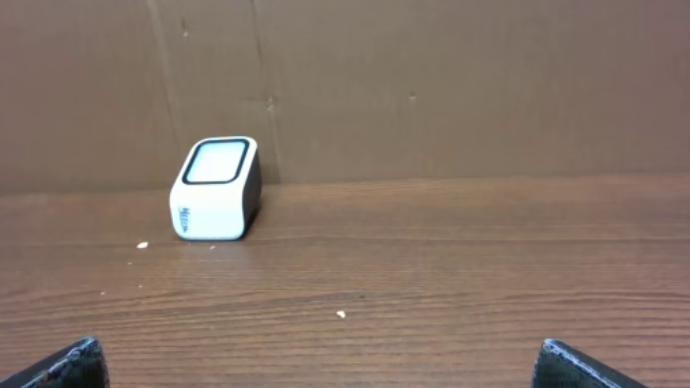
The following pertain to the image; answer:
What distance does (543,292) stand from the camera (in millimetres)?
394

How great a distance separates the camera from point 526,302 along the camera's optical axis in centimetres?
38.4

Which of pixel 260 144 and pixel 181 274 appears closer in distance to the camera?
pixel 181 274

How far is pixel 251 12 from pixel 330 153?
21.2cm

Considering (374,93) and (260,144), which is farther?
(260,144)

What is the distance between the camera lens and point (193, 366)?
338 mm

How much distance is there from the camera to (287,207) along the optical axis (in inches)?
22.87

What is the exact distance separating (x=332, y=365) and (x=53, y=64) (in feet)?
1.965

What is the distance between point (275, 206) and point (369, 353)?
0.291m

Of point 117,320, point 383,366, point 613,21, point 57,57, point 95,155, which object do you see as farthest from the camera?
point 95,155

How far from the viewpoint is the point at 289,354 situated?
345 mm

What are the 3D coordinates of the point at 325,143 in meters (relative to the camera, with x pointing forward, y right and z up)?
(0.625, -0.028, 0.071)

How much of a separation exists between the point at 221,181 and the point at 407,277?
9.45 inches

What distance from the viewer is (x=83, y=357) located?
8.3cm

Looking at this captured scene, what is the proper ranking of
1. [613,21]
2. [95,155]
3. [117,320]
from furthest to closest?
[95,155], [613,21], [117,320]

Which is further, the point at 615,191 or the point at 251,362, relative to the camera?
the point at 615,191

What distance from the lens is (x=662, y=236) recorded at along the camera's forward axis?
462 millimetres

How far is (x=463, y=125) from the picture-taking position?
1.956ft

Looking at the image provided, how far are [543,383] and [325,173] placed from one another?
56.0 cm

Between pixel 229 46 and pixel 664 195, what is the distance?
568mm

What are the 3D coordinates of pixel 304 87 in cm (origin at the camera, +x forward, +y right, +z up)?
(59.7, -5.6, 14.3)

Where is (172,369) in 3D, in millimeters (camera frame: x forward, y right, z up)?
(337, -137, -139)

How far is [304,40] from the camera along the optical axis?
0.572m
